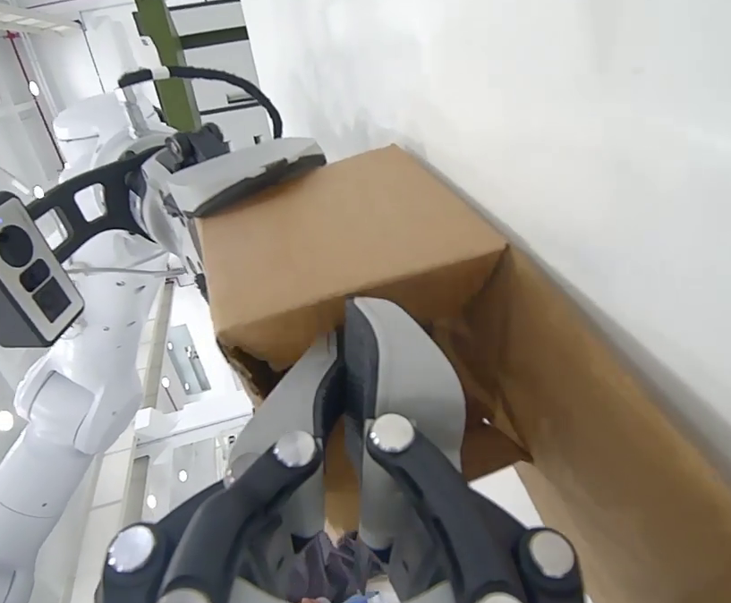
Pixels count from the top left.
point x=531, y=284 observed depth (centimeters): 10.8
point x=262, y=30 range from camera (centimeters): 40.8
depth reading for point x=401, y=137 (centimeters): 17.4
depth difference (point x=323, y=38 farther than point x=715, y=573) (centimeters): 17.0
point x=690, y=583 camera range (centimeters): 6.9
range point x=401, y=137 to point x=262, y=30 (centimeters): 32.2
